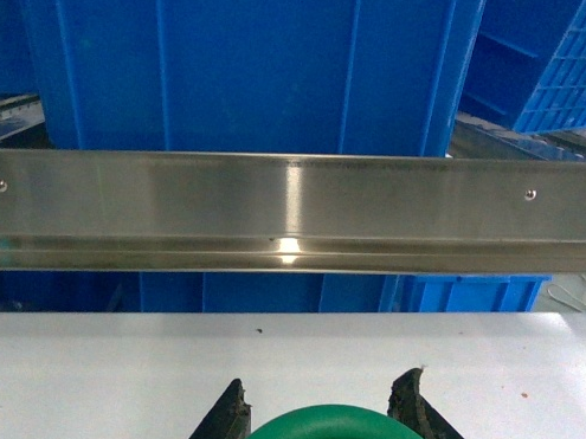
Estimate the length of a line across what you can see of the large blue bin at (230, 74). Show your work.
True span ≈ 31.5 cm
Edge pixels: (37, 74), (464, 74)
Span in the image = 464 - 37 = 427 px
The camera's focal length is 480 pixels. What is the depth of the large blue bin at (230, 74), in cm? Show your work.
Depth = focal length · true span / span in the image = 480 · 31.5 / 427 = 35.4 cm
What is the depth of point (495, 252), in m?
0.399
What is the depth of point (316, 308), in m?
0.791
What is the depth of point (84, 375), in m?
0.406
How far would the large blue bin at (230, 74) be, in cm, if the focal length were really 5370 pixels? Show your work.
Depth = focal length · true span / span in the image = 5370 · 31.5 / 427 = 396.1 cm
